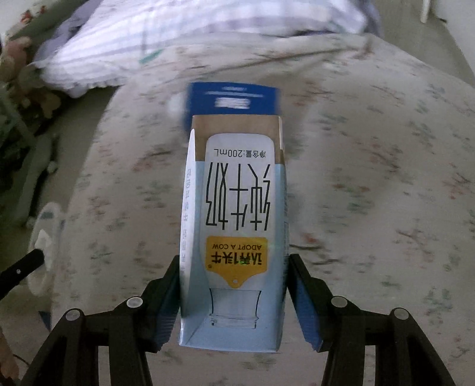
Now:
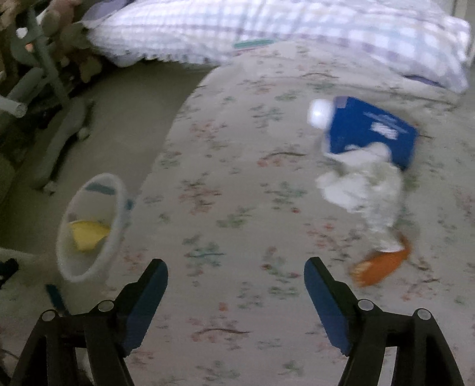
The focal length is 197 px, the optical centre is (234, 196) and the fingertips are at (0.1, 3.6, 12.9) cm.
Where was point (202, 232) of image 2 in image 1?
[99, 237]
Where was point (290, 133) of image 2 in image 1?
[164, 134]
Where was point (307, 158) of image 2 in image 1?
[173, 153]
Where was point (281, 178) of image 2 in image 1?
[152, 178]
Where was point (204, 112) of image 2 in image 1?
[108, 134]
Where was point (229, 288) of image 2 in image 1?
[115, 282]
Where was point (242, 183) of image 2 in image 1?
[124, 190]
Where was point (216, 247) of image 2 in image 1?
[107, 248]
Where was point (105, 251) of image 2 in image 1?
[50, 265]
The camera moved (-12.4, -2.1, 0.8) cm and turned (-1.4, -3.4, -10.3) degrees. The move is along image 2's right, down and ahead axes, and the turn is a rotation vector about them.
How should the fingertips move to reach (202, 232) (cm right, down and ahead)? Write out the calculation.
In image 1: (99, 237)
Lens distortion: too large to triangulate
Estimated depth: about 19.5 cm
Right of the camera = (x - centre x) * depth / focal length = (202 - 234) * 19.5 / 197 = -3.2 cm
Down from the camera = (y - centre y) * depth / focal length = (232 - 196) * 19.5 / 197 = 3.6 cm
From the fingertips = (right, down, depth) - fingertips = (-3.2, 3.6, 19.5) - (0.1, 3.6, 12.9) = (-3.3, 0.0, 6.6) cm
Would closing now pinch that exact spot? no
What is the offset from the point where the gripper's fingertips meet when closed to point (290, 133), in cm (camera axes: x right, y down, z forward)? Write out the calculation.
In image 1: (164, 134)
Lens distortion: too large to triangulate
Estimated depth: about 21.5 cm
Right of the camera: about 6.5 cm
Down from the camera: about -7.3 cm
From the fingertips = (right, down, depth) - fingertips = (6.5, -7.3, 21.5) - (0.1, 3.6, 12.9) = (6.4, -10.9, 8.6) cm
Would closing now pinch that exact spot? no
